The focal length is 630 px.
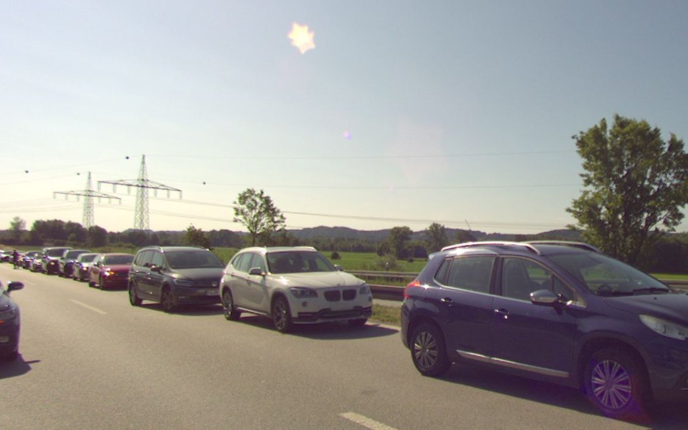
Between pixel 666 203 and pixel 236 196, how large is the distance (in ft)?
174

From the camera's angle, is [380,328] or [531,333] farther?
[380,328]

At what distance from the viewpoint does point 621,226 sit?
2760cm

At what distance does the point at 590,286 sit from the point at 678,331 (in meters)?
0.88

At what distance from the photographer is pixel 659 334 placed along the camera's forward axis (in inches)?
188

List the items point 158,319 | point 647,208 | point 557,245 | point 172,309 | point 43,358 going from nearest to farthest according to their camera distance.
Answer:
point 557,245
point 43,358
point 158,319
point 172,309
point 647,208

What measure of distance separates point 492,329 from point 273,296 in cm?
619

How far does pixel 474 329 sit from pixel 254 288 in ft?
22.4

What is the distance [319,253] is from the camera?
13.4m

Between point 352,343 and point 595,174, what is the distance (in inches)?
872

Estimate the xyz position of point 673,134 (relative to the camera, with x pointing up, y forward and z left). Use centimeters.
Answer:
(375, 2801, -1549)

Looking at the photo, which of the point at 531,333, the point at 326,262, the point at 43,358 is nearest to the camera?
the point at 531,333

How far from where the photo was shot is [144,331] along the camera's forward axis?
12563 millimetres

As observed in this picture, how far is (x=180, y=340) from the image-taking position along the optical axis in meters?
11.0

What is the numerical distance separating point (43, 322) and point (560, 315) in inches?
489

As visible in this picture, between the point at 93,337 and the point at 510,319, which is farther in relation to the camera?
the point at 93,337

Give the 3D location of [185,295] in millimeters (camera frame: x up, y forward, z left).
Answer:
(-1924, 15915, 3759)

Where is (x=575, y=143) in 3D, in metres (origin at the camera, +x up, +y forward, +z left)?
(3.47, 29.91, -11.41)

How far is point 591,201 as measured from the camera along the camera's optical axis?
2755cm

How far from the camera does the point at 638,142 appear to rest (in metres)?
28.9

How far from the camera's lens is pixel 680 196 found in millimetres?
25331

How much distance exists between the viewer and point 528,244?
21.2ft
